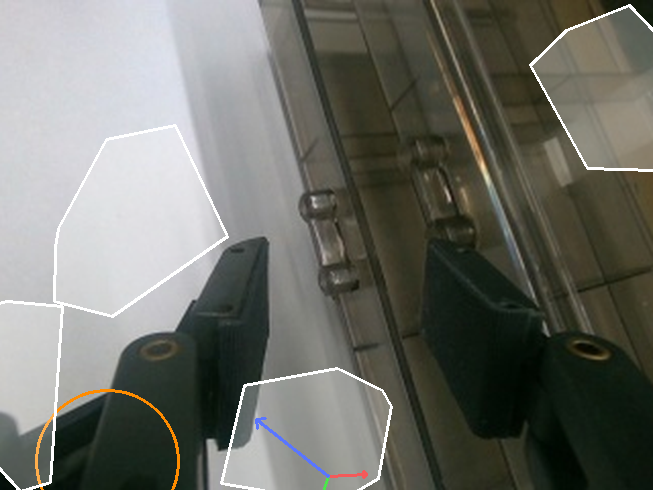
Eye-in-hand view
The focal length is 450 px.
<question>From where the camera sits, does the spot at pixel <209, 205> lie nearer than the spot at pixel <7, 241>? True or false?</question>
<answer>false</answer>
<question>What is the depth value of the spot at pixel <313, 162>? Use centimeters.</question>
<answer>19.9</answer>
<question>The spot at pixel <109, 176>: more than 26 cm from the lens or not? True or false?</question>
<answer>false</answer>
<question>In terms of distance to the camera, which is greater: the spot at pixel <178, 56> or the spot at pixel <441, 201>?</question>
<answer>spot at pixel <178, 56></answer>
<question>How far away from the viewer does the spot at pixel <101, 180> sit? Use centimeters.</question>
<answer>17.6</answer>
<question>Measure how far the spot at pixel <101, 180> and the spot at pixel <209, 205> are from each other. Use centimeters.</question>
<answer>4.5</answer>
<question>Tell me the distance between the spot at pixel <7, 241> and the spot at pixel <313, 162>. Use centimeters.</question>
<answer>12.5</answer>
